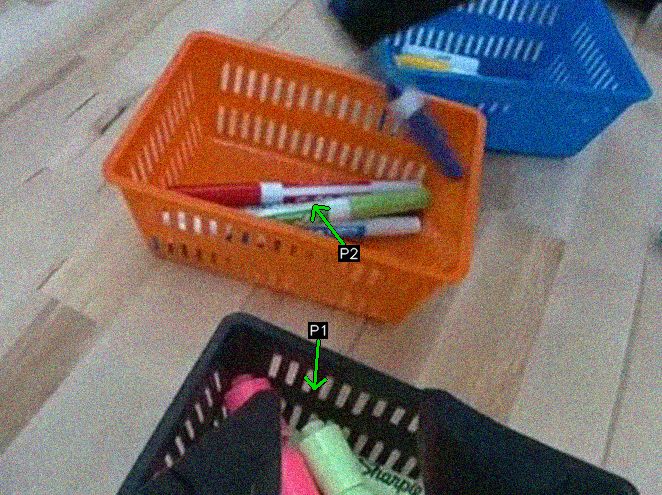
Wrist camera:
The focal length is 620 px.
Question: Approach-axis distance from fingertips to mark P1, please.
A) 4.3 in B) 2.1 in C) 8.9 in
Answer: A

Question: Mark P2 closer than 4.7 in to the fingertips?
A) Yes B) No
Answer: B

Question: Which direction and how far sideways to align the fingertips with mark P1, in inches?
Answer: 0.2 in left.

